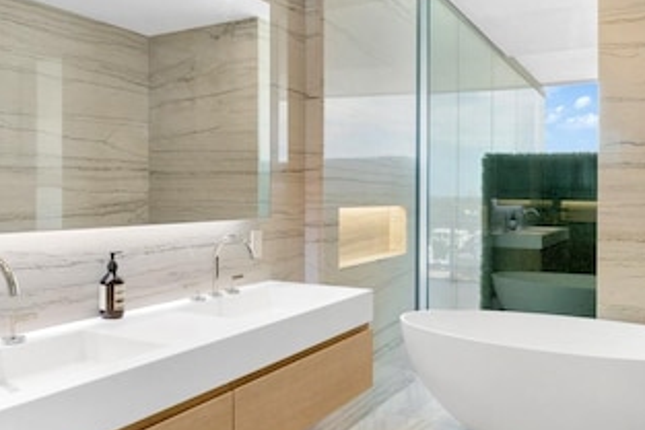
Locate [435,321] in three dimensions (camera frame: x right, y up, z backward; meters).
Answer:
(0.63, -0.59, -3.42)

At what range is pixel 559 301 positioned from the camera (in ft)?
12.3

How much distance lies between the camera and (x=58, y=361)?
1.81 meters

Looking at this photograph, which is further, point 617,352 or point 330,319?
point 617,352

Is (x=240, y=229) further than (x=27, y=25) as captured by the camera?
Yes

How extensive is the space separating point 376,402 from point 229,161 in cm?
178

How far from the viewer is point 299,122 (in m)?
3.08

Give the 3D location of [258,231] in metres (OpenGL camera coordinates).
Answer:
(-0.29, -0.07, -2.82)

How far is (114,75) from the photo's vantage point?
2079 mm

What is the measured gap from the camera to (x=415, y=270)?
4175 mm

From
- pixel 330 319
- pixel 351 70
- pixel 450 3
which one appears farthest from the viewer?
pixel 450 3

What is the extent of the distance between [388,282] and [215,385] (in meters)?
2.19

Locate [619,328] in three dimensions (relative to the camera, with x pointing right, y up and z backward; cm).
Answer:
(159, -60, -330)

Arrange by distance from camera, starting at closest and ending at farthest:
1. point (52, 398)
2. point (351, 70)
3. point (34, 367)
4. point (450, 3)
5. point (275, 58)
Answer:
point (52, 398) → point (34, 367) → point (275, 58) → point (351, 70) → point (450, 3)

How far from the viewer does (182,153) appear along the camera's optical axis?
2349mm

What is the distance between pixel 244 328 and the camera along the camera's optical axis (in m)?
1.92

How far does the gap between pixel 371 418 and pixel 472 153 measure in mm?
1899

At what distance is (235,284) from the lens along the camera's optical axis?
271 centimetres

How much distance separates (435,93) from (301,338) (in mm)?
2586

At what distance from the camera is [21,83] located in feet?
5.87

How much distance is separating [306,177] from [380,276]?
2.99 ft

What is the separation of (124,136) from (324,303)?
961 mm

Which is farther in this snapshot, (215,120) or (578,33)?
(578,33)
